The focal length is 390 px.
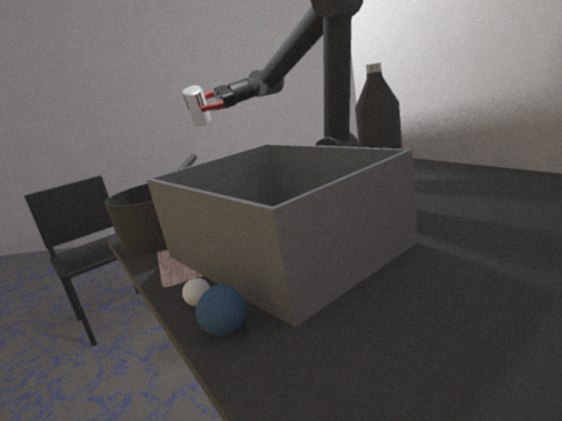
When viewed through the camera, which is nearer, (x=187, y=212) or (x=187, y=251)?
(x=187, y=212)

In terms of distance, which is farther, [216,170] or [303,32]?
[303,32]

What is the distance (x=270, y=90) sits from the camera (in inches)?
54.90

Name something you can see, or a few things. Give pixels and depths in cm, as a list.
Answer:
- can (195, 105): 132.3 cm
- ball (194, 290): 59.7 cm

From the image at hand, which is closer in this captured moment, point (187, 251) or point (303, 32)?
point (187, 251)

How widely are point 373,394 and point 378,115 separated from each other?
51.3 centimetres

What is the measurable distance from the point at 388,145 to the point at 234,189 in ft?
1.16

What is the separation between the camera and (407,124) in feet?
4.02

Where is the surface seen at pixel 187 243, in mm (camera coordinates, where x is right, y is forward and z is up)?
(-172, 719, -60)

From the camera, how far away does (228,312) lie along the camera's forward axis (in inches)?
19.78

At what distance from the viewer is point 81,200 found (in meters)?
2.44

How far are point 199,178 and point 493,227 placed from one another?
0.59 metres

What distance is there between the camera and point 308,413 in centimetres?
38.5

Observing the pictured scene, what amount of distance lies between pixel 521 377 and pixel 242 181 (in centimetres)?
66.4

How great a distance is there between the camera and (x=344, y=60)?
95.5 cm

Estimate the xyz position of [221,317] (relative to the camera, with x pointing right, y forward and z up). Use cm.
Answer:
(-7.7, 50.0, -13.6)

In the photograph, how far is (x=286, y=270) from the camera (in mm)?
495

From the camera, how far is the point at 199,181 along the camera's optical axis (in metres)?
0.83
